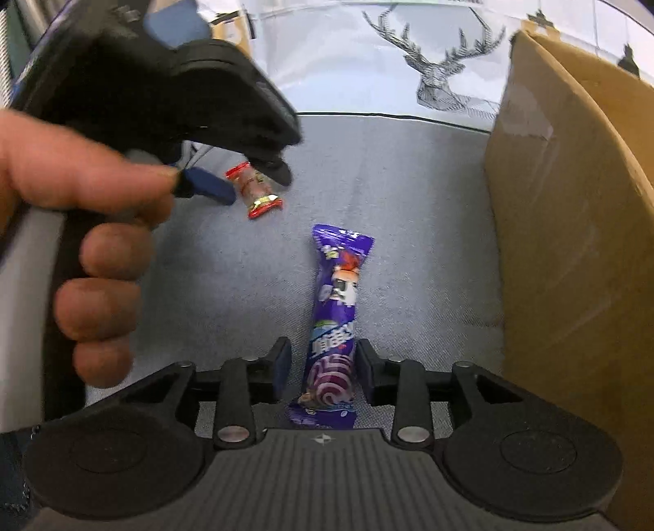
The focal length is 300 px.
which one closer to camera, point (171, 132) or point (267, 69)? Point (171, 132) is closer.
Please tell me the depth of point (328, 100) as seen from the camera. [centimetres] Round it. Estimated at 30 cm.
Where along the depth axis is point (447, 107), counting from the camera? [centimetres] Round it. Looks like 28 cm.
I'm wondering how far point (363, 261) is from point (267, 69). [centimetres] Round it. Just about 35 cm.
Taking point (552, 380) as the closer one, how much farther is point (363, 261)? [centimetres] Round it. Point (363, 261) is 9 cm farther back.
Measure how far point (493, 91) and point (447, 107) are from each other. [centimetres] Round it. Approximately 9 cm.
Measure how far point (171, 132) and point (552, 380) are from each other. [centimetres] Round it. Straight line: 20 cm.
Could you estimate how far point (493, 91) is from the camera? [centimetres] Round it. Estimated at 29 cm.
